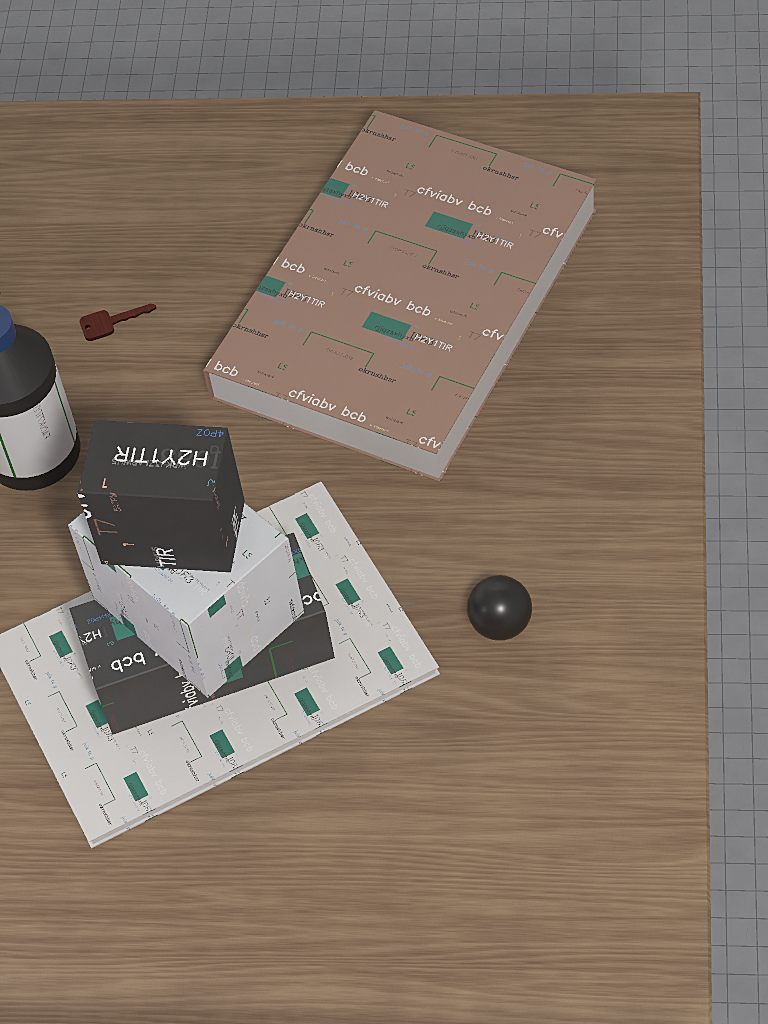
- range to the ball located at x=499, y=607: 145 cm.
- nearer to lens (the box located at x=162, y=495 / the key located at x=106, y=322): The box.
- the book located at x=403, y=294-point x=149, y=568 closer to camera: Point x=149, y=568.
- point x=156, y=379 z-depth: 161 cm.
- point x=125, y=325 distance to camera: 164 cm.
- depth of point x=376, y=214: 164 cm.
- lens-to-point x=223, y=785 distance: 144 cm.
